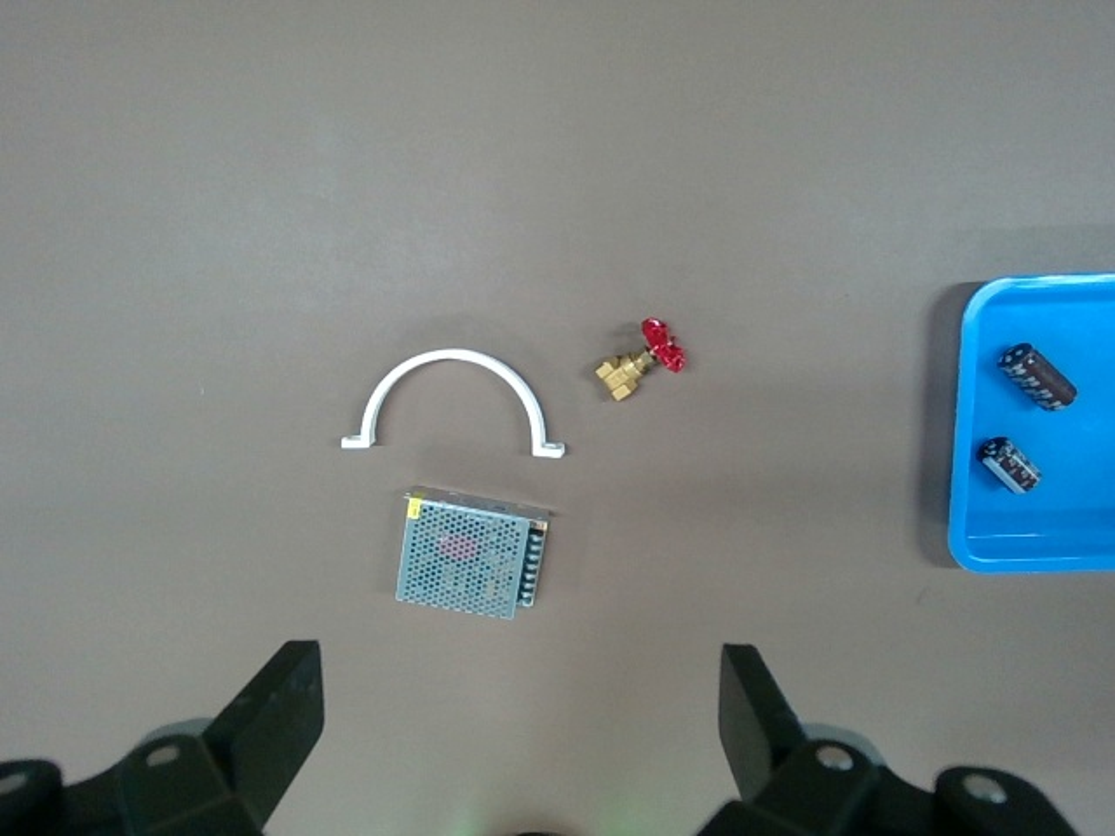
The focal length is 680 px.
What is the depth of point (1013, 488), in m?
0.600
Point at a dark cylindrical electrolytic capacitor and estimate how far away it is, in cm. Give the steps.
Location: (1035, 375)
Edge pixels: (1009, 349), (1065, 404)
Apparent span = sqrt((1065 - 1009)^2 + (404 - 349)^2) = 78 px
Actual span: about 6.5 cm
Distance = focal length * actual span / apparent span = 680 * 6.5 / 78 = 56.7 cm
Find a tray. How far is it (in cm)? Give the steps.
Location: (1058, 526)
Edge pixels: (1032, 277), (1032, 572)
Apparent span = 572 - 277 = 295 px
Actual span: about 26.2 cm
Distance = focal length * actual span / apparent span = 680 * 26.2 / 295 = 60.4 cm
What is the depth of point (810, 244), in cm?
58.8
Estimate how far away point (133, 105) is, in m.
0.577
